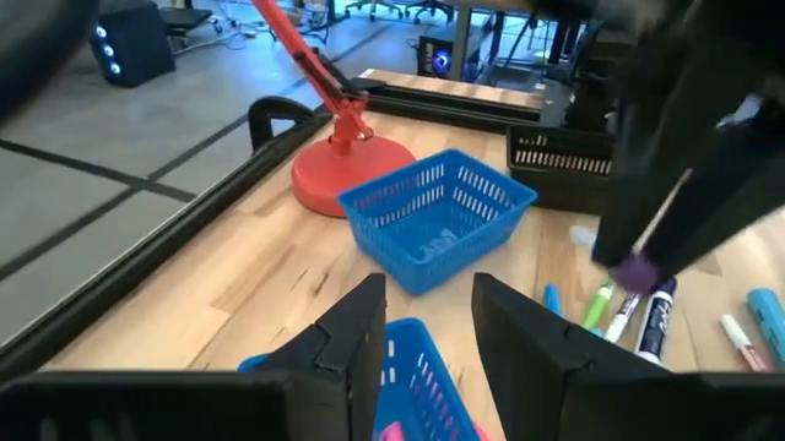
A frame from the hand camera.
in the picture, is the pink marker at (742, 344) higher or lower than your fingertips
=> The pink marker at (742, 344) is lower in the picture.
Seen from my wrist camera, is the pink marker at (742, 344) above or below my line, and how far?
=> Shift 5.3 inches down to line up.
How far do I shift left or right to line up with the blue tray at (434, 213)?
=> Roughly 1.2 inches right for the blue tray at (434, 213).
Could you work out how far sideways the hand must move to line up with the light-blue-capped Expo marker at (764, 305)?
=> That's 11.5 inches right.
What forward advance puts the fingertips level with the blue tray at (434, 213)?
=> Still 12.1 inches.
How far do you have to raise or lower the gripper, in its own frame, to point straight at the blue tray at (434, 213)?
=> The up/down offset of the blue tray at (434, 213) from the tool axis, in the gripper frame, is 3.1 inches down.
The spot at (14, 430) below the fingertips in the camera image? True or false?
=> True.
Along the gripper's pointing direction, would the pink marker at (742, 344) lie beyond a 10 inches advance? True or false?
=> false
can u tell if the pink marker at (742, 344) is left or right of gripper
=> Right for the pink marker at (742, 344).
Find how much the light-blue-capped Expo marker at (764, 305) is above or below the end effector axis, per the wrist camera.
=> You need 4.6 inches down.
